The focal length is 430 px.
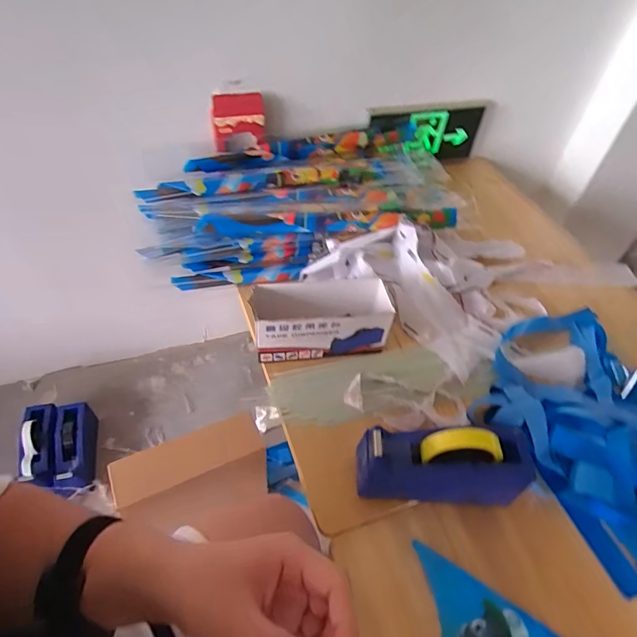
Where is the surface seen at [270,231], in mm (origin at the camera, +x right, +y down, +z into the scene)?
(-89, -162, 809)

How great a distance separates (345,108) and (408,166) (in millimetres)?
189

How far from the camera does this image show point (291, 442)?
0.611 metres

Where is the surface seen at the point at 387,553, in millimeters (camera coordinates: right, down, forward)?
(85, 290, 533)

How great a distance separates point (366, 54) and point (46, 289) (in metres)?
0.788

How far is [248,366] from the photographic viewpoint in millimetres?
1295

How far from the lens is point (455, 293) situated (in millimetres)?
759

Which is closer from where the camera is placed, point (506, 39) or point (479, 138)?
point (506, 39)

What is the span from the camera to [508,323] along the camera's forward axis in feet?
2.499

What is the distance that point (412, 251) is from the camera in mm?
752

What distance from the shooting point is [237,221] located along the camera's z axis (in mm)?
806

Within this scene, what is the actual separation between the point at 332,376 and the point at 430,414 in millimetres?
157

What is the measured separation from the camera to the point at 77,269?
2.924 ft

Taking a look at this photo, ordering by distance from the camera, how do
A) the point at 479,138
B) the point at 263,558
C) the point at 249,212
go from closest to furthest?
the point at 263,558 < the point at 249,212 < the point at 479,138

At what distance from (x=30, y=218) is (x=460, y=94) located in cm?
93.0

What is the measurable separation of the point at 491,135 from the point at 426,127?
8.66 inches

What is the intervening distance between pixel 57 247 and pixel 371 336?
0.641 meters

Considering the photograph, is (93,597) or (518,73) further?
(518,73)

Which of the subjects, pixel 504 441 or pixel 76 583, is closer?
pixel 76 583

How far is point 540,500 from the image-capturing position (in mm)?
574

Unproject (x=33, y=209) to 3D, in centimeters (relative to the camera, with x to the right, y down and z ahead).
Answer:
(-50.8, -19.4, 76.7)

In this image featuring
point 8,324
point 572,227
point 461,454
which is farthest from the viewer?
point 572,227

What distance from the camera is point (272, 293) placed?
0.672 m
